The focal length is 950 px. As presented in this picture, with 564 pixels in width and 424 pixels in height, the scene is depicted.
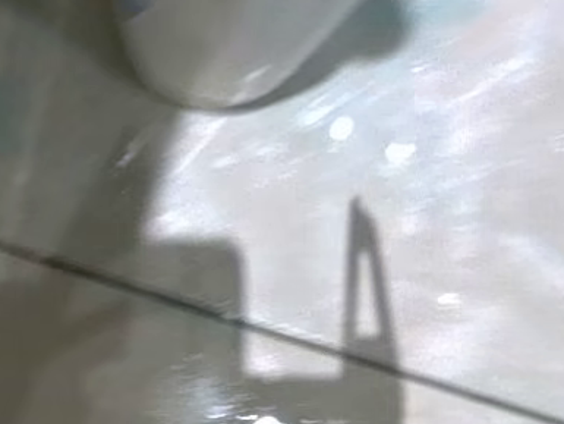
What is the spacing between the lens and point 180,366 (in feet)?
0.938

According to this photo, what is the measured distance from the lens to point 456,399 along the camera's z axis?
0.308 meters

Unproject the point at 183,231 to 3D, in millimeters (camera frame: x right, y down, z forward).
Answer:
(-31, 5, 290)

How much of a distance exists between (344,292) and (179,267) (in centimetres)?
5.3

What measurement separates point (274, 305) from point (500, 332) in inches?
2.96

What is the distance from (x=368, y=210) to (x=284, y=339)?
49mm

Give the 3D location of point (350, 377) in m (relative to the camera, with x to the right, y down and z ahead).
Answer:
(0.020, 0.050, 0.300)

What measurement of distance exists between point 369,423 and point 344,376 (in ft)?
0.052

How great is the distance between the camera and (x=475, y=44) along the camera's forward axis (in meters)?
0.325

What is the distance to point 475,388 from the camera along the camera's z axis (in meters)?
0.311

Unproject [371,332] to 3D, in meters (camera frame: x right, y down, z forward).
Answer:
(0.027, 0.037, 0.303)

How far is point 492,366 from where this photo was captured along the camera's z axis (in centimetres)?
31.3

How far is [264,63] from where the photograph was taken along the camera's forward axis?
25.4 centimetres

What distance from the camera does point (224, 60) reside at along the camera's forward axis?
0.251 m

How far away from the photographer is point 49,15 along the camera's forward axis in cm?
28.4

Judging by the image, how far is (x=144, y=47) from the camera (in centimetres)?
27.2

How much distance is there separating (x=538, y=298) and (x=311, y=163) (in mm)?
87

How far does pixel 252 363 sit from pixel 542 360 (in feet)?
0.315
